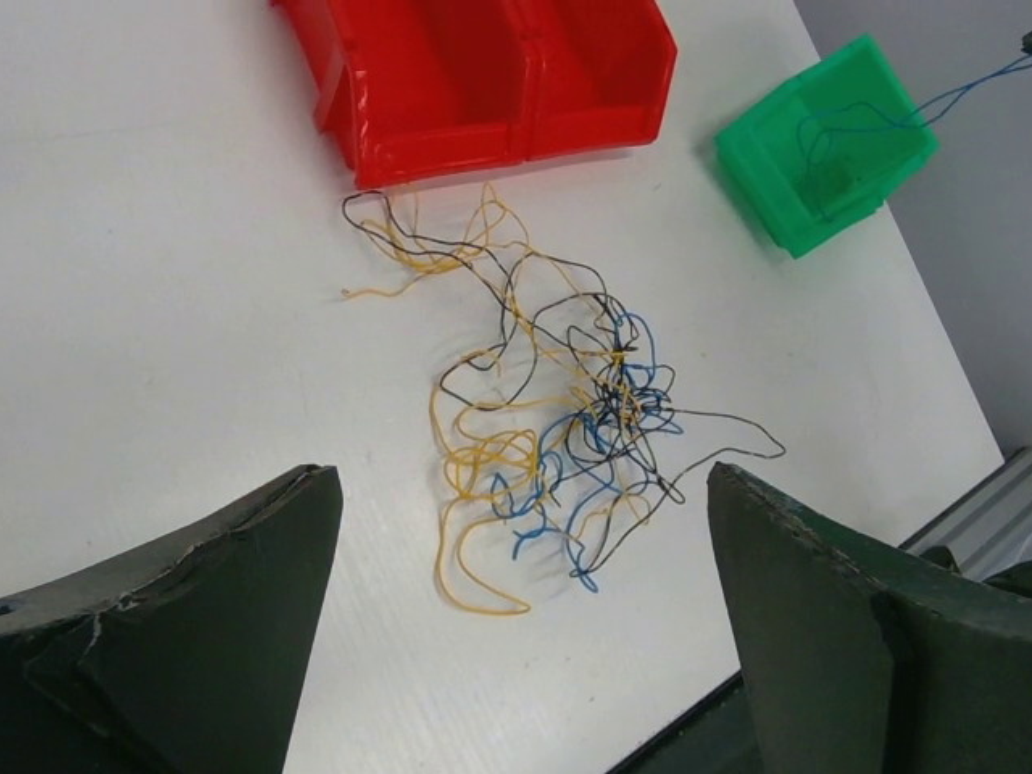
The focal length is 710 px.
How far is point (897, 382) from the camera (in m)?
0.629
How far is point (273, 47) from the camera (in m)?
0.437
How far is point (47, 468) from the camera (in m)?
0.333
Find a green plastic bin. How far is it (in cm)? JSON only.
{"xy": [819, 152], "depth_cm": 65.7}
